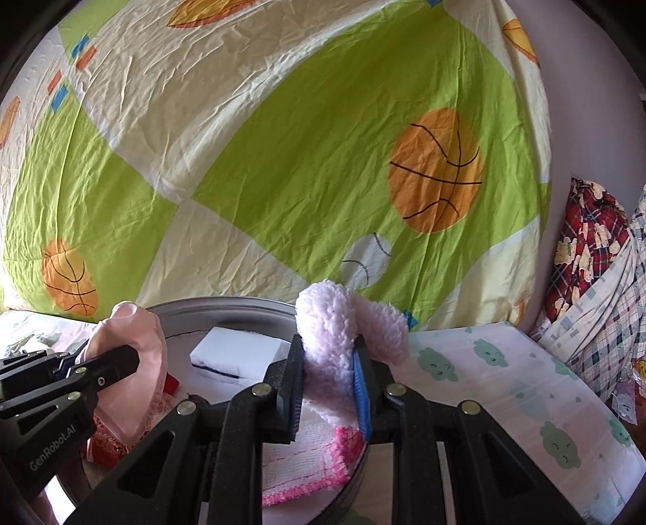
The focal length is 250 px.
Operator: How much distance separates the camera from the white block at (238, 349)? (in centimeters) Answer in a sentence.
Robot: Looking through the camera, the white block at (238, 349) is about 24 centimeters away.
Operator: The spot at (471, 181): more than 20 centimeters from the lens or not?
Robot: Yes.
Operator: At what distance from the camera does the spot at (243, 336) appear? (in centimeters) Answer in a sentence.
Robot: In camera coordinates, the spot at (243, 336) has a depth of 26 centimeters.
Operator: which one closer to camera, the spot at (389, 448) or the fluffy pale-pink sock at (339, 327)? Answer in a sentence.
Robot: Of the spot at (389, 448) and the fluffy pale-pink sock at (339, 327), the shallower in depth is the fluffy pale-pink sock at (339, 327).
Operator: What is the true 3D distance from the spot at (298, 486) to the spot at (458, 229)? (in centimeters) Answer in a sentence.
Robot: From the spot at (298, 486) to the spot at (458, 229) it is 32 centimeters.
